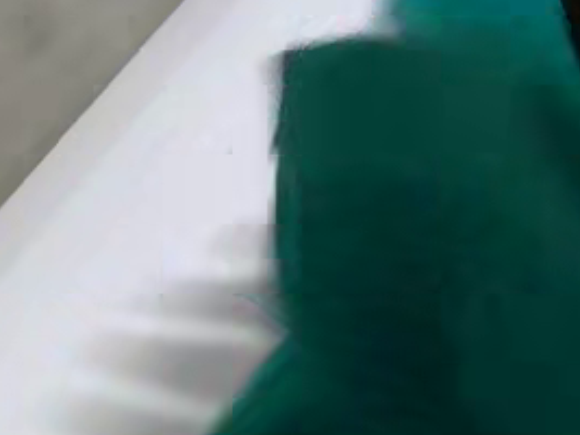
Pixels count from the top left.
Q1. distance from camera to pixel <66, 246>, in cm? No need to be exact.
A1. 39 centimetres

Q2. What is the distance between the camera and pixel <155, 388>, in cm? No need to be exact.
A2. 23 centimetres

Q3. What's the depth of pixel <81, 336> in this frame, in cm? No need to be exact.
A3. 29 centimetres

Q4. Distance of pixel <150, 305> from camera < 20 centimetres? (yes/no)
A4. no

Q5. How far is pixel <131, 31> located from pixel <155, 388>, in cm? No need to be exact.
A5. 49 centimetres

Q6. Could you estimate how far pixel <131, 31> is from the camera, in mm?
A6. 673 millimetres

